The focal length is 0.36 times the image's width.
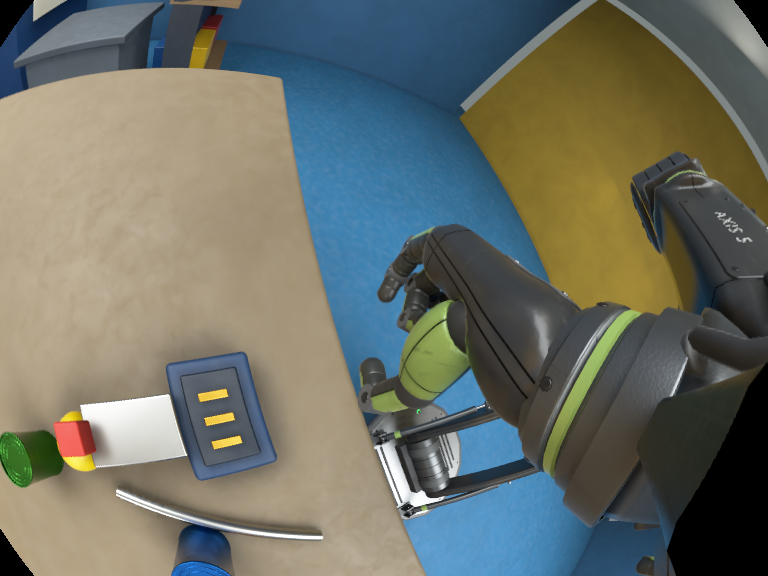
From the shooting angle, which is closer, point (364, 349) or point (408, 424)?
point (408, 424)

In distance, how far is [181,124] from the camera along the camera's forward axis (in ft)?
1.080

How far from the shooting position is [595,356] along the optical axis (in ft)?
0.164

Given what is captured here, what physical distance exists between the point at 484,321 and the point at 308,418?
11.33 inches

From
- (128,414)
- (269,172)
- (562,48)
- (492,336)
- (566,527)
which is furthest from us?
(562,48)

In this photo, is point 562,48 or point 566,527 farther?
point 562,48

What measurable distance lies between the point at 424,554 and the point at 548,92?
15.452 feet

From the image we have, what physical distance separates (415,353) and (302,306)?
0.273 meters

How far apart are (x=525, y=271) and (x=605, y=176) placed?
3.525 meters

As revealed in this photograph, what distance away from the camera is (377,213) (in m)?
1.681

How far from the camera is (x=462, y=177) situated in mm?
2657

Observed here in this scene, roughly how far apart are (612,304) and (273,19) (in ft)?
10.428

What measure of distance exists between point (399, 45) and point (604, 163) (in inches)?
107.53

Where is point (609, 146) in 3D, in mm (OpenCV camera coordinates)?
(2612, -1639, 2091)

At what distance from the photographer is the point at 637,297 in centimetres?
210.8

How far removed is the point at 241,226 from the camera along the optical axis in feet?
1.119

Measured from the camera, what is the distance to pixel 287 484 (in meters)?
0.246

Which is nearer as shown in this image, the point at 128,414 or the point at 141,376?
the point at 128,414

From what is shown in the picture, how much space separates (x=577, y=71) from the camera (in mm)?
2073

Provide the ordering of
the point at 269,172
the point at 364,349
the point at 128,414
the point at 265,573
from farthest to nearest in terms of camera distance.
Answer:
the point at 364,349, the point at 269,172, the point at 265,573, the point at 128,414

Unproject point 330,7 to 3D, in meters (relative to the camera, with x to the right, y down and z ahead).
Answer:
(-0.521, -2.731, 1.610)

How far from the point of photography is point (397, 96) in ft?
9.057

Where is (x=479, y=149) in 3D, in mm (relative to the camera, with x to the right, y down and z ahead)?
(1406, -2039, 3499)
